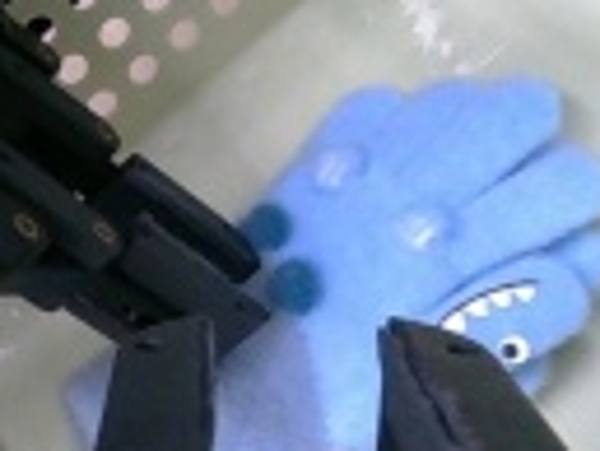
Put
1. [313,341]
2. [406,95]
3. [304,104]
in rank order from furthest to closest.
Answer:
[304,104] → [406,95] → [313,341]

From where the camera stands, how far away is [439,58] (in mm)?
281

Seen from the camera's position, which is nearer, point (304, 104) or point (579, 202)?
point (579, 202)

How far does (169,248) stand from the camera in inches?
7.90

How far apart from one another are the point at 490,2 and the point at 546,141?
5.7cm

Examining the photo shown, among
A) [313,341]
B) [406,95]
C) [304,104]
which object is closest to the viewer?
[313,341]

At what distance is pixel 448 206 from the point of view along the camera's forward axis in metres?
0.235

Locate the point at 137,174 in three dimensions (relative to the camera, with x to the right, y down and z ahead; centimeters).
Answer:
(-3.6, -1.1, 22.0)

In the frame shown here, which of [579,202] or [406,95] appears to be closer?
[579,202]

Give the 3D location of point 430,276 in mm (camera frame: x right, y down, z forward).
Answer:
(28, 11, 224)

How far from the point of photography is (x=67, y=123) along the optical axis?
0.216m

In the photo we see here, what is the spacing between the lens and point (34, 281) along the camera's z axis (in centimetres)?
18.9

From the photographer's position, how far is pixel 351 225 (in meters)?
0.237

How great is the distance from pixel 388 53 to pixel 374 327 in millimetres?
96

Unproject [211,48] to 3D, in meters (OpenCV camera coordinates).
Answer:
(-0.026, -0.051, 0.300)

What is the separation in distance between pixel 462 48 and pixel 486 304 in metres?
0.089

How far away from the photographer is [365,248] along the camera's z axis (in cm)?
23.2

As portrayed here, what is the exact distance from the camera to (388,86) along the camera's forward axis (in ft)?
0.868

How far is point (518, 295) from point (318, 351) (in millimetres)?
44

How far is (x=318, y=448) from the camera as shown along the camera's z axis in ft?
0.689

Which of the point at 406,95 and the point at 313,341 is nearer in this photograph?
the point at 313,341
